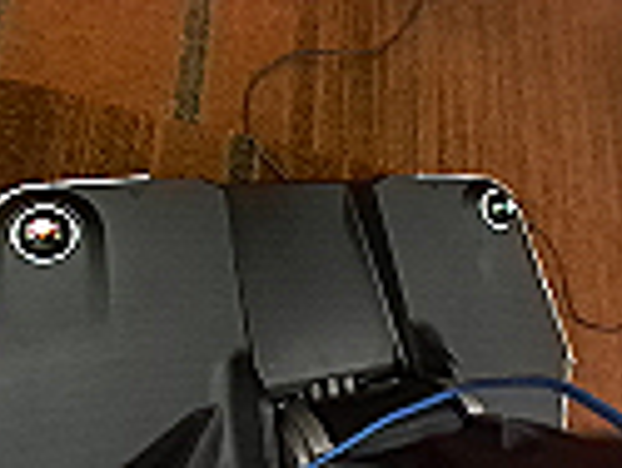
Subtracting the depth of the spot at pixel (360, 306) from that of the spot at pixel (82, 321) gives -13.6 cm.
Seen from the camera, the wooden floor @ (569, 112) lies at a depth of 109.4 cm.
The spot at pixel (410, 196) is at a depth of 57.5 cm.
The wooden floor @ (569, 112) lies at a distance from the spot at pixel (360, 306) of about 87.2 cm.
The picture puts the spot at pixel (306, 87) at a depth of 89.2 cm.
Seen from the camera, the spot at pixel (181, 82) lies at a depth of 79.5 cm.
